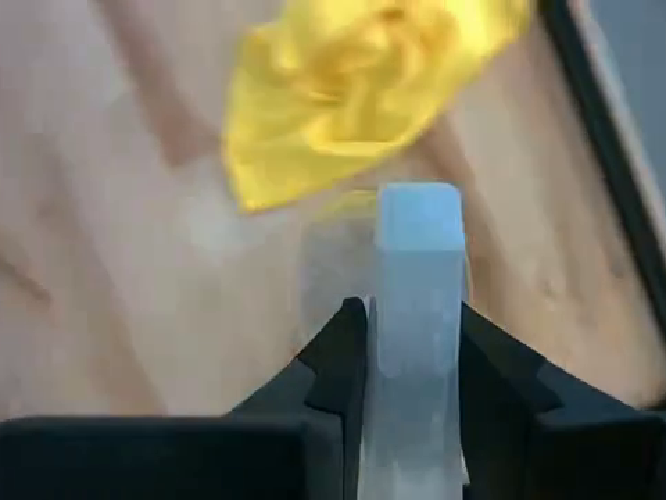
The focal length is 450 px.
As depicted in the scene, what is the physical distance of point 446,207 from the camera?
84 mm

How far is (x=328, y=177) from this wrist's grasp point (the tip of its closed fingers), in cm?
26.7

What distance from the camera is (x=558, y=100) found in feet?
1.216

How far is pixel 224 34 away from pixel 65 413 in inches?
13.99

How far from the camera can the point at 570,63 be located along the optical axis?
36.2 cm

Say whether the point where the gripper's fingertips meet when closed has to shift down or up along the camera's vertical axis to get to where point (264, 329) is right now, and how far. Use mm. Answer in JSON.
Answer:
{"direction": "down", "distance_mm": 51}

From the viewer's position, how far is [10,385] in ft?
1.376

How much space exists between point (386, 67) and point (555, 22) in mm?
161

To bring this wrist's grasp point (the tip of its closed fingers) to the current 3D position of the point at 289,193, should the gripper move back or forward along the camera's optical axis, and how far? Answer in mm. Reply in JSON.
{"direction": "forward", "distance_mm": 268}

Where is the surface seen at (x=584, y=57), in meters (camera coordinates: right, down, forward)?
(0.210, -0.161, 0.358)

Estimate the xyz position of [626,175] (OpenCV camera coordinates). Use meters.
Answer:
(0.251, -0.064, 0.364)

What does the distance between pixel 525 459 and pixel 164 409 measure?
41.0cm

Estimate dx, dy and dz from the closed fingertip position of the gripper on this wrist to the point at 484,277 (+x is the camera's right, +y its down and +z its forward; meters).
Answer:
(0.113, 0.005, 0.280)

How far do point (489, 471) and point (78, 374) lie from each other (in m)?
0.428

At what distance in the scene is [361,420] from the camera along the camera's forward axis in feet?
0.285

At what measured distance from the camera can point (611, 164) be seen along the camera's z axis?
36.9 centimetres

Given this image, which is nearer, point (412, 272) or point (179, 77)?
point (412, 272)

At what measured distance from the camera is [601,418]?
0.155 feet

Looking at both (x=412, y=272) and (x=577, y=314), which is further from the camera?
(x=577, y=314)

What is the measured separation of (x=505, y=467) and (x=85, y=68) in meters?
0.432

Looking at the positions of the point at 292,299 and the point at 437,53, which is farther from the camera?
the point at 292,299

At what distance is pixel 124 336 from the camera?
1.353ft

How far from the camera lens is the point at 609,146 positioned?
1.197ft

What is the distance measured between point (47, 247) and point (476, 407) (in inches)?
16.50

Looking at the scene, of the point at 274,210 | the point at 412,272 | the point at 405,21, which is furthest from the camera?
the point at 274,210

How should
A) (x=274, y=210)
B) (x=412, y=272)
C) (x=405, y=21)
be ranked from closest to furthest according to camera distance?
1. (x=412, y=272)
2. (x=405, y=21)
3. (x=274, y=210)

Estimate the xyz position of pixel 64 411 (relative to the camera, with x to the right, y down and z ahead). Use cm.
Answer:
(-23.6, 14.3, 42.1)
